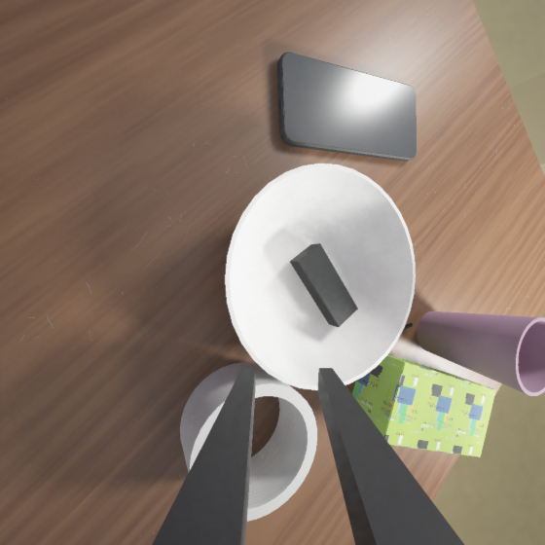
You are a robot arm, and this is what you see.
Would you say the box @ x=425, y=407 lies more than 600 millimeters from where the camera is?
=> no
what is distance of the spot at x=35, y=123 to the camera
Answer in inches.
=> 7.3 inches
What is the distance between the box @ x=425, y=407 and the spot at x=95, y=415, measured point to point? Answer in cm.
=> 26.6 centimeters
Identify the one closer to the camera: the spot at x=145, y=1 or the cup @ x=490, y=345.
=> the spot at x=145, y=1
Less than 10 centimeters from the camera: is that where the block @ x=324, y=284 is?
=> no
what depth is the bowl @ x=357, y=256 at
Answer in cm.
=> 28.0 centimeters
